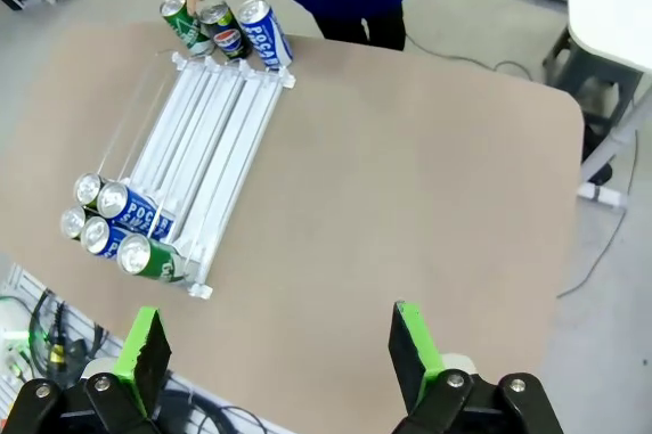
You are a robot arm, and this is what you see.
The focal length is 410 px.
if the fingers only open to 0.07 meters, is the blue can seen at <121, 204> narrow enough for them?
Yes.
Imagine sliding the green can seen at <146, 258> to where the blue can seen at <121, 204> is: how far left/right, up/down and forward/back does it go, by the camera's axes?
0.048 meters left, 0.063 meters up, 0.038 meters forward.
